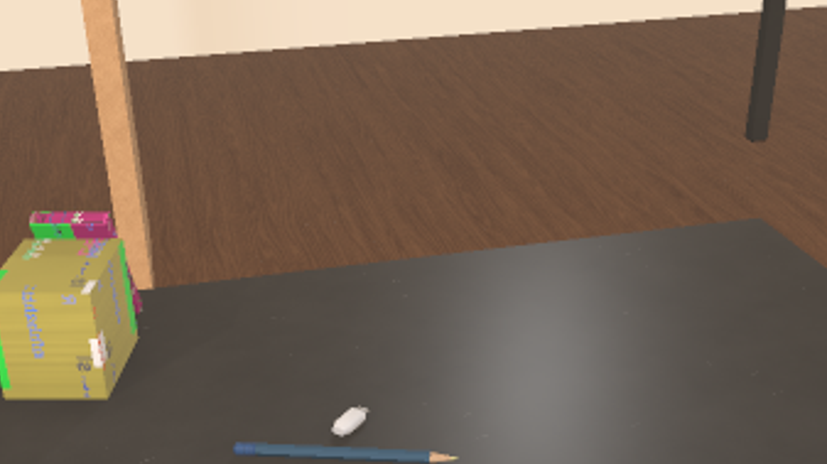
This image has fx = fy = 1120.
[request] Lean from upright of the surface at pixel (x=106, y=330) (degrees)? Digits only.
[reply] 1
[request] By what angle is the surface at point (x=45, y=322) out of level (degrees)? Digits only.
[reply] 90
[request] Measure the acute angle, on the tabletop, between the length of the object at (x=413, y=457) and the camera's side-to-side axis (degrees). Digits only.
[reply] 6
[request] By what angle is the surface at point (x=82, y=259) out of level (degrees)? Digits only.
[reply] 0
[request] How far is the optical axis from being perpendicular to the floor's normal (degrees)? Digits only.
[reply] 24
